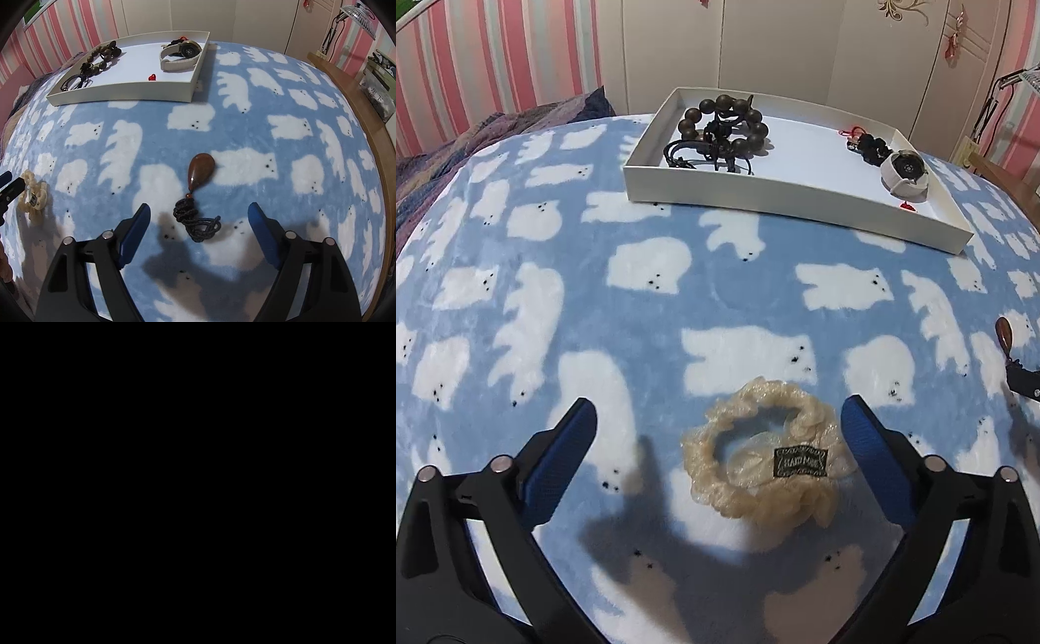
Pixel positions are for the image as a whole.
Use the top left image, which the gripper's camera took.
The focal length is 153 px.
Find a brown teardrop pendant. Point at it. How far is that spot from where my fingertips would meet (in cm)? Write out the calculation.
Where the fingertips would meet: pixel (199, 204), depth ≈ 12.9 cm
Brown teardrop pendant: pixel (200, 171), depth ≈ 14.6 cm
Ahead = object depth - fingertip depth = 14.6 - 12.9 = 1.7 cm
Right of the fingertips ≈ 0.1 cm
Down from the fingertips ≈ -2.8 cm
Distance = √(ahead² + right² + down²) = √(1.7² + 0.1² + (-2.8)²) = 3.3 cm
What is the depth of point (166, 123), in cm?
18.1
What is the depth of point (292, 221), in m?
0.13
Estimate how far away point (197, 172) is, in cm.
14.6
